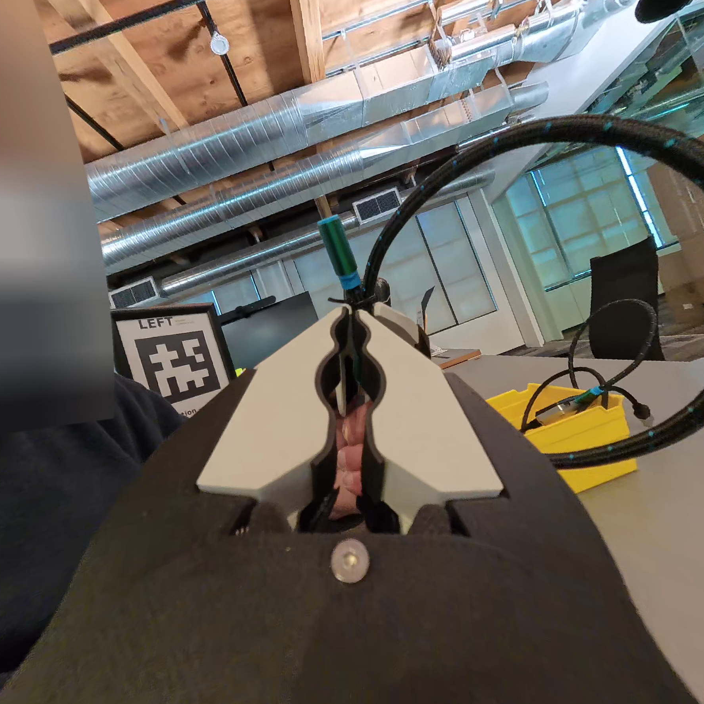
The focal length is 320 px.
- the green plug @ (335,250) camera depth: 14.0 centimeters.
- distance from camera to the framed marker sign @ (174,357): 71.1 centimeters.
- point (137,137) → the framed marker sign @ (174,357) length: 328.4 centimeters.
- shallower of the small grey box @ (560,410) and point (389,336): Point (389,336).
- how much farther point (458,105) is than point (0,467): 304.7 centimeters.
- farther of point (174,29) and point (137,137): Point (137,137).
